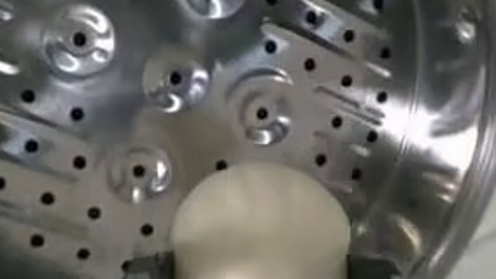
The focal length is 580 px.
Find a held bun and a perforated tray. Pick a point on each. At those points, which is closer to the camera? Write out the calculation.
Held bun: pixel (255, 244), depth ≈ 22.9 cm
Perforated tray: pixel (141, 69), depth ≈ 29.0 cm
Compare the depths: 22.9 < 29.0
Closer: held bun
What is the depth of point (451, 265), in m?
0.268
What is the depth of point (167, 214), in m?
0.311
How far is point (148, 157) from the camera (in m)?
0.301
